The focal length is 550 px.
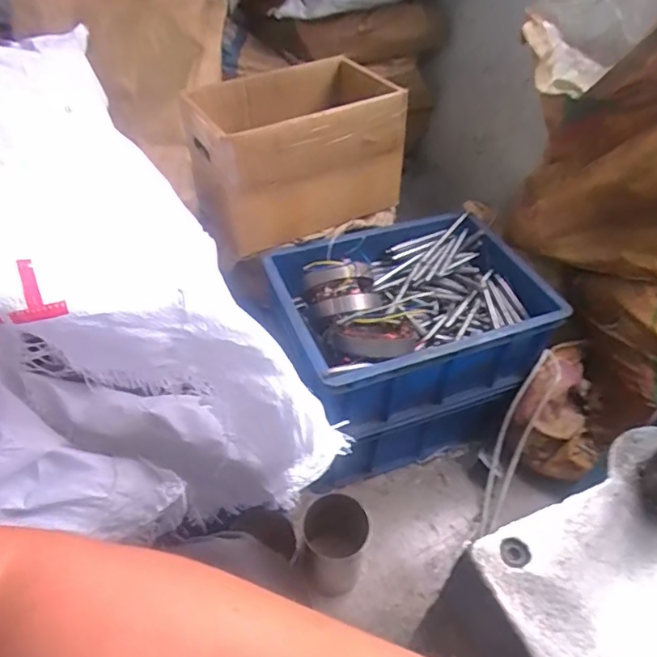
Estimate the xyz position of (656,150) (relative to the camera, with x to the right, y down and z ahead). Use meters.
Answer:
(0.479, -0.261, 0.807)

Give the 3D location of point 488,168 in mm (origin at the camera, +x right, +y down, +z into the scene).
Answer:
(428, -428, 1481)

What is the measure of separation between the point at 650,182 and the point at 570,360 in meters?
0.302

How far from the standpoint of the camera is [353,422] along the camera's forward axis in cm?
81.0

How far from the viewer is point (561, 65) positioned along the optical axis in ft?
3.005

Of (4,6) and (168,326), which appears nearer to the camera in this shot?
(168,326)

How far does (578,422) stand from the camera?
0.915 meters

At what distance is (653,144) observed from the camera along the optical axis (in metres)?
0.804

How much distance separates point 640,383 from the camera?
2.753 feet

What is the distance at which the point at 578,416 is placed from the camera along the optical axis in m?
0.920

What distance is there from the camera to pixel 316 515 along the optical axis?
750 mm

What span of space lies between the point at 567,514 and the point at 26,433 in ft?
1.617

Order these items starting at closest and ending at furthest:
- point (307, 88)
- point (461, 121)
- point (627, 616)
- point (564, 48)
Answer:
point (627, 616) → point (564, 48) → point (307, 88) → point (461, 121)

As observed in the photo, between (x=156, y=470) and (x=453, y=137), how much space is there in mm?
1262

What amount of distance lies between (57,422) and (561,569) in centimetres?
49.8

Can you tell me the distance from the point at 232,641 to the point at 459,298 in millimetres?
768

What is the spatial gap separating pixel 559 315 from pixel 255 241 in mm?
493

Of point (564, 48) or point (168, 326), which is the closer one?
point (168, 326)

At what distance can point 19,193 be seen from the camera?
0.772 m

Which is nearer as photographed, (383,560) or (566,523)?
(566,523)

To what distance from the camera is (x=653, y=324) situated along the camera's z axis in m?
0.836

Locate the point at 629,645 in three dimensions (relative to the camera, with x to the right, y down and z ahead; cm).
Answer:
(19.7, 20.7, 36.1)

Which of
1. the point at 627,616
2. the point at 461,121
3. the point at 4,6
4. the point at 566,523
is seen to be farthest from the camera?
the point at 461,121
